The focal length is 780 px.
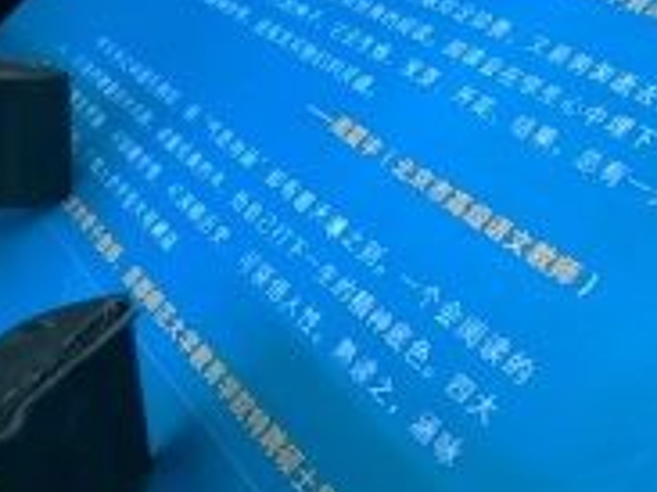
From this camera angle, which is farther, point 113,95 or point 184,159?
point 113,95

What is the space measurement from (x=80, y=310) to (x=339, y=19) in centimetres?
6.3

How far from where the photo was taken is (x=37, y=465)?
7.1 cm

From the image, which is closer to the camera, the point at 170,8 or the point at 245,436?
the point at 245,436

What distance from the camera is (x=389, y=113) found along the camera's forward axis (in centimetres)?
10.5

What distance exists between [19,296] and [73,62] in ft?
0.177

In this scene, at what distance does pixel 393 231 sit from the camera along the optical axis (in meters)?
0.099

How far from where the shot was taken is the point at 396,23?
0.389ft

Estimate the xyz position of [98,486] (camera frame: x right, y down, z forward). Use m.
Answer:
(-0.022, 0.024, 0.080)

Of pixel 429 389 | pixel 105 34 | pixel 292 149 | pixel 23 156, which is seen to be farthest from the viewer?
pixel 105 34

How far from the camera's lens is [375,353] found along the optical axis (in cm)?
8.5

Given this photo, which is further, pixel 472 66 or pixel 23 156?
pixel 23 156

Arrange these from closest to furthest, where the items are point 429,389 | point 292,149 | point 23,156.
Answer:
point 429,389
point 292,149
point 23,156

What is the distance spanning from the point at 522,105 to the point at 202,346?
0.050 meters

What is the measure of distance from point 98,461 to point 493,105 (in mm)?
64

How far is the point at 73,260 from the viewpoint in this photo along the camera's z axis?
124 mm

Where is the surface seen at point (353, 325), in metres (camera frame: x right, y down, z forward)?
(0.003, 0.009, 0.088)

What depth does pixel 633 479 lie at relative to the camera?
0.064 m

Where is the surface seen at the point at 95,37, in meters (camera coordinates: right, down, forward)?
(-0.043, -0.039, 0.157)

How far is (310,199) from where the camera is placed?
10.4 cm

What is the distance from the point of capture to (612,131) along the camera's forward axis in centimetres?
8.3

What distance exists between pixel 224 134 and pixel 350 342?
0.141 ft

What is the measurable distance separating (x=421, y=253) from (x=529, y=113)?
0.023 m
